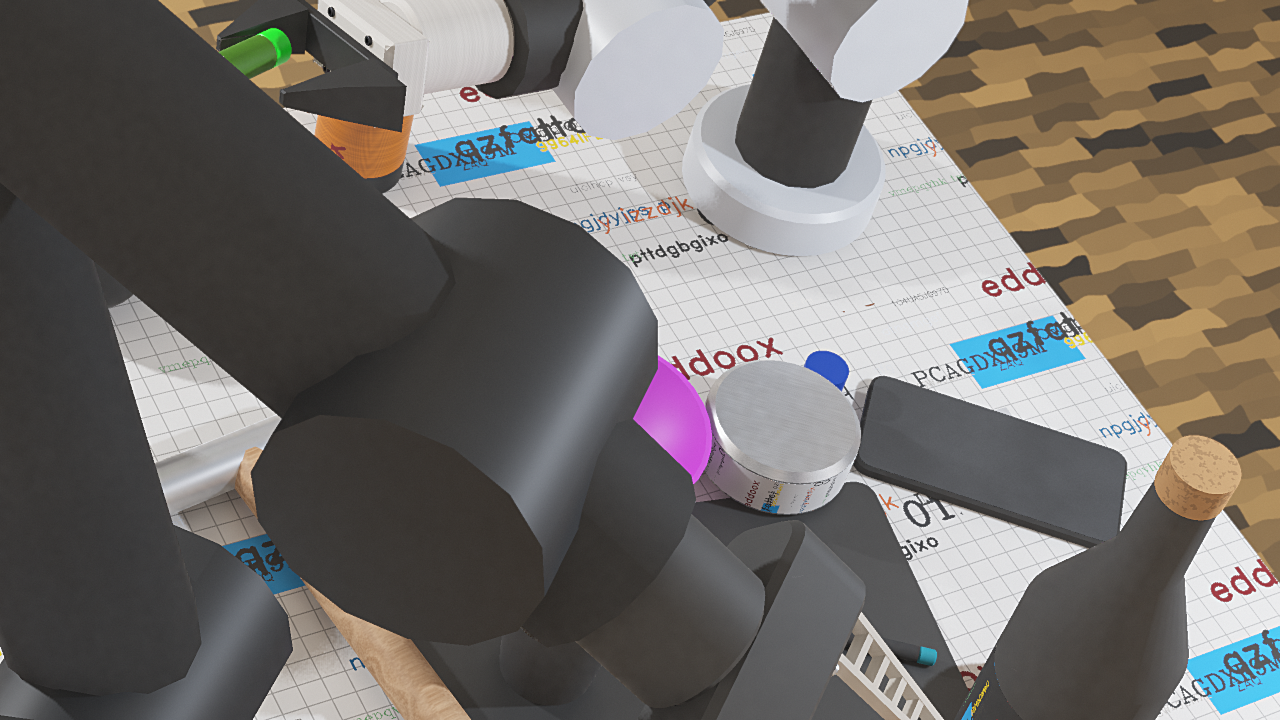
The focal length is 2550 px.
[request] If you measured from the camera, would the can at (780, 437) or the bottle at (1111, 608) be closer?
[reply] the bottle
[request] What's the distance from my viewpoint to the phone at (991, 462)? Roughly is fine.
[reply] 1.4m
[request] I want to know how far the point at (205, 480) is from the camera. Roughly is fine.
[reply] 1.3m
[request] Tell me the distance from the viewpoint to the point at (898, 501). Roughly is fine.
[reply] 1.4m
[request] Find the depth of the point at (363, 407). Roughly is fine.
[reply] 0.7m
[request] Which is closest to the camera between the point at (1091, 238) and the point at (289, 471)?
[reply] the point at (289, 471)
